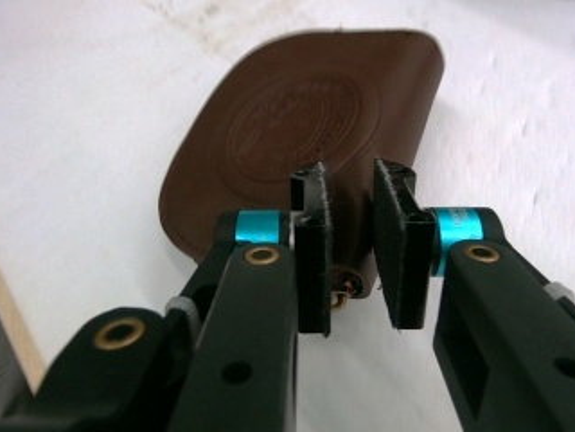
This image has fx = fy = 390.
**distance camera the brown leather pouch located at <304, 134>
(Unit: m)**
The range from the camera to the brown leather pouch located at <304, 134> is 0.133 m.

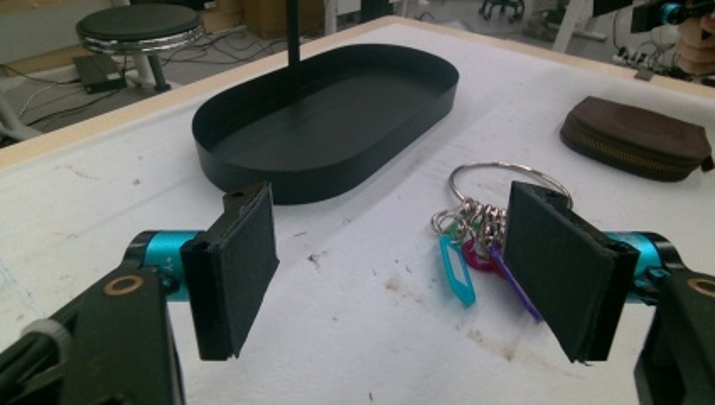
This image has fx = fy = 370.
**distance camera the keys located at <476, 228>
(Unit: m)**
The range from the camera to the keys located at <476, 228> is 0.231 m.

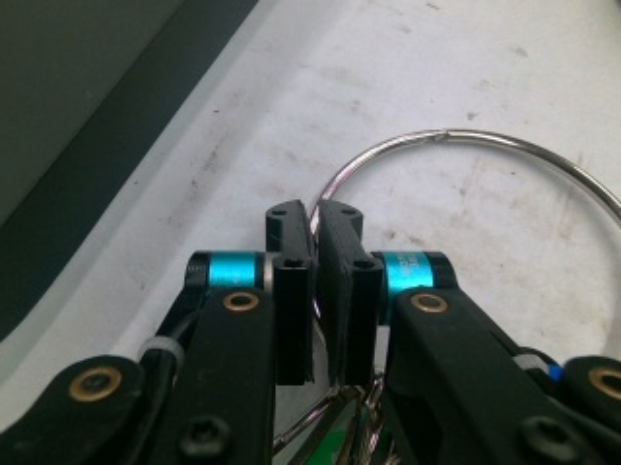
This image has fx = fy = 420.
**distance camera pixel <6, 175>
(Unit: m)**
The range from the camera to pixel <6, 175> is 0.115 m.

